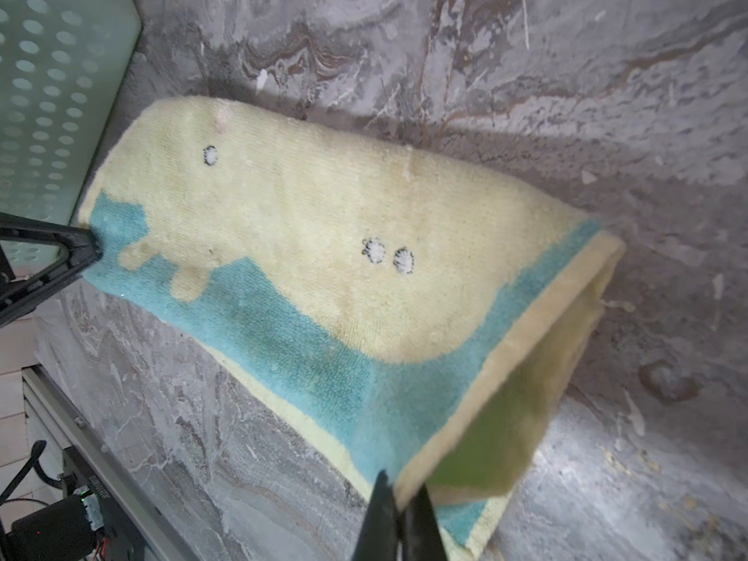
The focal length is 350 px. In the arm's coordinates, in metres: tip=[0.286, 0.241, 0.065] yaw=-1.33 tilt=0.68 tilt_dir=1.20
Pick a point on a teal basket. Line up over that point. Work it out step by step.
Teal basket: pixel (26, 46)
Spot straight below the gripper: (469, 412)
Gap right in the image ≈ -0.271 m
Gap up in the image ≈ 0.182 m
Image right, in the arm's axes = (cos(yaw), sin(yaw)) = (cos(-1.33), sin(-1.33)) = (0.238, -0.971)
Image up, in the arm's axes = (-sin(yaw), cos(yaw)) = (0.971, 0.238)
Move = gap right × image right + gap up × image up = -0.271 × (0.238, -0.971) + 0.182 × (0.971, 0.238) = (0.112, 0.306) m
New position = tip + move = (0.286, 0.241) + (0.112, 0.306) = (0.398, 0.547) m
Distance to move = √(0.112² + 0.306²) = 0.326 m
Lined up before moving (within 0.02 m)? 0.326 ≥ 0.02, so no
